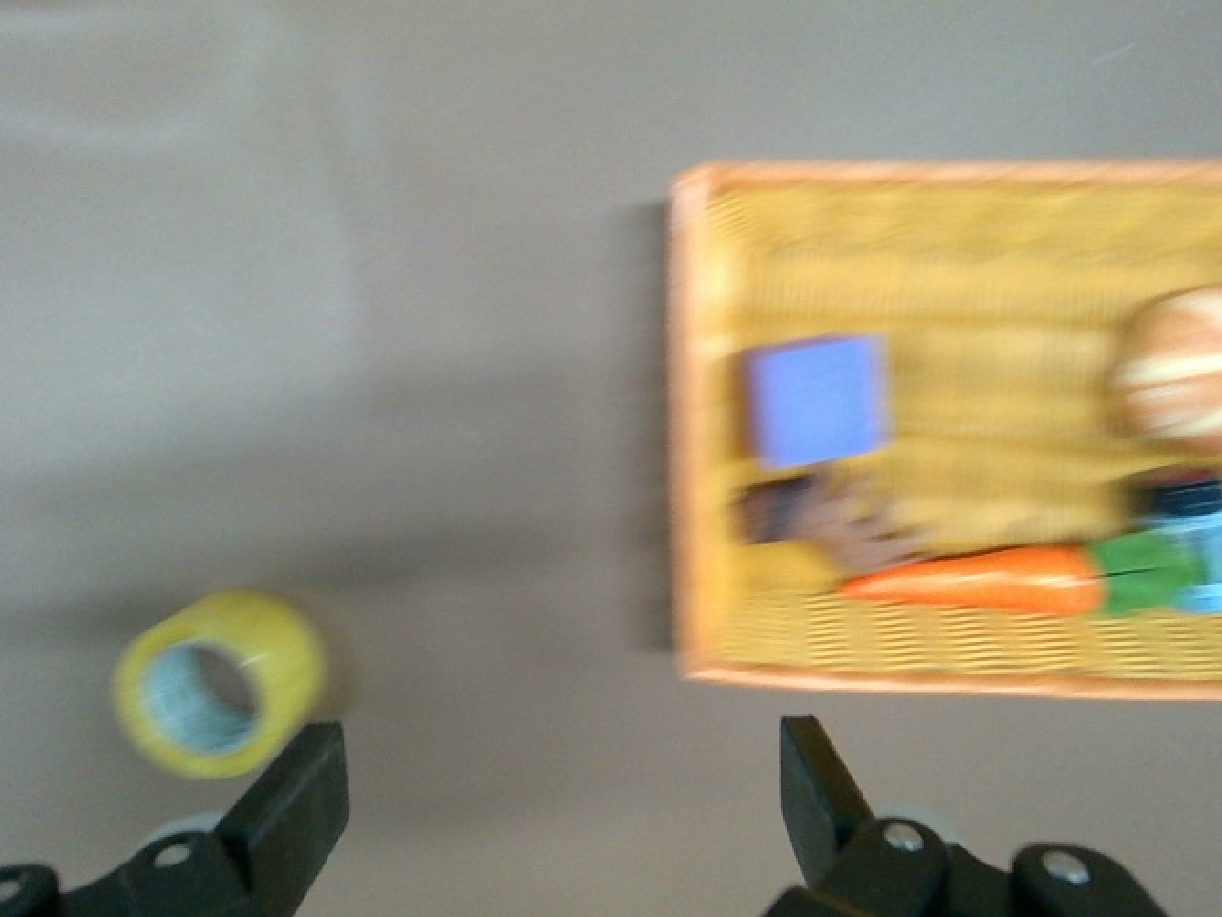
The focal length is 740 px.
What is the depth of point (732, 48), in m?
0.418
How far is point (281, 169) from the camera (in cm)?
44.3
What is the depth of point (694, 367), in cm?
38.2
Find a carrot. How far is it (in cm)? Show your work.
Location: (993, 575)
Edge pixels: (848, 581), (1100, 581)
Apparent size = 1100 - 848 = 252 px
Physical size ≈ 14.3 cm
Depth = focal length × physical size / apparent size = 740 × 14.3 / 252 = 42.0 cm
